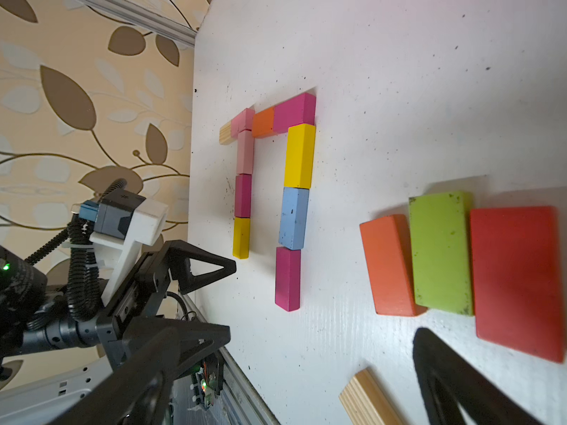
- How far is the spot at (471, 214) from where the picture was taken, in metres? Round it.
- I'd estimate 0.12 metres.
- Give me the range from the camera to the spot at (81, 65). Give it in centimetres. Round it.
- It's about 63 centimetres away.
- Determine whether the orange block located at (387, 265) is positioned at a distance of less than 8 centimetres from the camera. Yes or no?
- no
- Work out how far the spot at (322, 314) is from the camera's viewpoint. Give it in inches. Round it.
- Roughly 9 inches.
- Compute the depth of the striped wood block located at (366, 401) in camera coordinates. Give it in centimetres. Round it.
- About 17 centimetres from the camera.
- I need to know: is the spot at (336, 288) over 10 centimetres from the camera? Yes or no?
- yes
